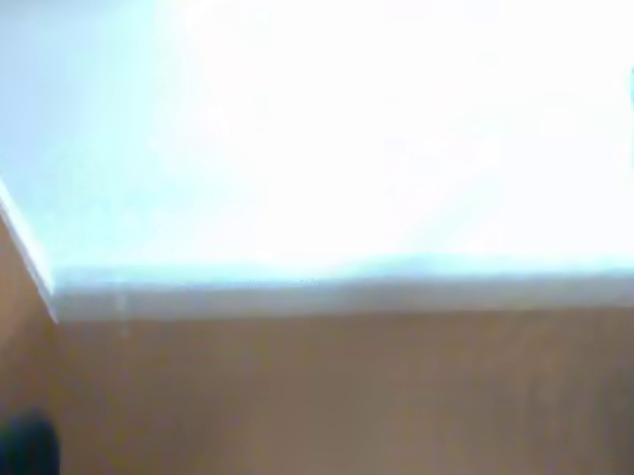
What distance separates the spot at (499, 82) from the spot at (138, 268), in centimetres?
46.0cm
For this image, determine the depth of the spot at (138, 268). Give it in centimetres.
72.0cm
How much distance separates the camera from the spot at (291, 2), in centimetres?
52.7cm
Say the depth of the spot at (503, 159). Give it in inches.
21.9in
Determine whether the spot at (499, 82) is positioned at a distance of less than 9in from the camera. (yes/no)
no
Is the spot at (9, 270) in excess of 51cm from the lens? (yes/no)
yes
